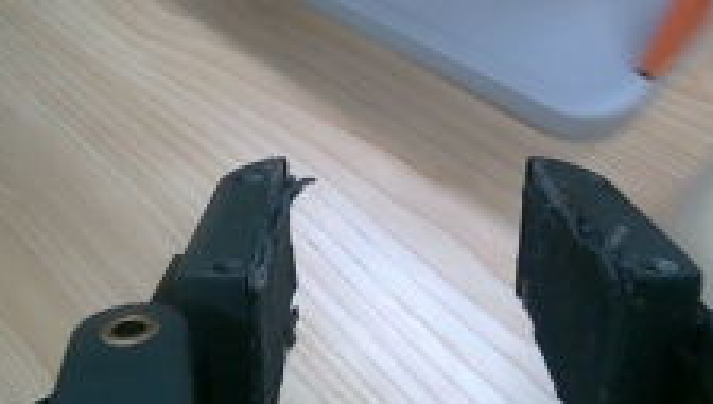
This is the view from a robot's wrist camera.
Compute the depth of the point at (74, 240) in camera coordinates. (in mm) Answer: 260 millimetres
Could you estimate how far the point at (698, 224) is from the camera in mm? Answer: 164 millimetres
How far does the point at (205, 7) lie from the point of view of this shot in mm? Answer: 328 millimetres
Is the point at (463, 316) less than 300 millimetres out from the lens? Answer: Yes
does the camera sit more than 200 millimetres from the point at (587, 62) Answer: Yes
